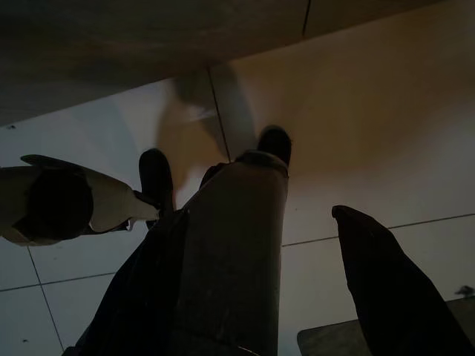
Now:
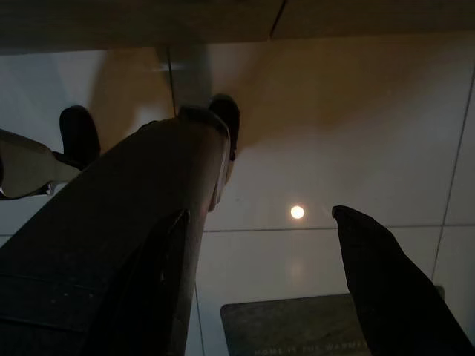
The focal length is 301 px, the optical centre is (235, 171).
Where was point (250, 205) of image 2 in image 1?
[310, 214]
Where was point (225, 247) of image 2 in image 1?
[291, 264]
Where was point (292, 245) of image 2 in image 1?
hidden
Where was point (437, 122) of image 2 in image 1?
out of view
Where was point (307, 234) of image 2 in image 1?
hidden
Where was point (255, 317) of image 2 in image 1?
[337, 343]
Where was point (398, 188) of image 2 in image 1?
out of view
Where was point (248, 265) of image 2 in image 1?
[319, 283]
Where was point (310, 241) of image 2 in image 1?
hidden
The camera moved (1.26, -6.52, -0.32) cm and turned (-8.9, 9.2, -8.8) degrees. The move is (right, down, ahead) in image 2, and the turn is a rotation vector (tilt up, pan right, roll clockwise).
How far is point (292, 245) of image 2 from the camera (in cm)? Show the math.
In image 1: hidden, so can't triangulate
Depth by eye ≈ 67.2 cm
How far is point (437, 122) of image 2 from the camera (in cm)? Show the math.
In image 1: out of view, so can't triangulate
Depth by eye ≈ 58.8 cm
